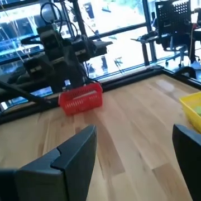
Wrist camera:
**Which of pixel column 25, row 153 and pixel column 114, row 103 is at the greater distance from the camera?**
Pixel column 114, row 103.

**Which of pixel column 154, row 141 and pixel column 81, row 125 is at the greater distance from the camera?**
Pixel column 81, row 125.

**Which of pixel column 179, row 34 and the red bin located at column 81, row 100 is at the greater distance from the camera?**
Pixel column 179, row 34.

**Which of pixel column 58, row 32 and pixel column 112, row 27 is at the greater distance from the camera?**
Pixel column 112, row 27.

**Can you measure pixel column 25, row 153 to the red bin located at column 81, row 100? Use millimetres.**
~231 mm.

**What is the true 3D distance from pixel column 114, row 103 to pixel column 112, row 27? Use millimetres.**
~3275 mm.

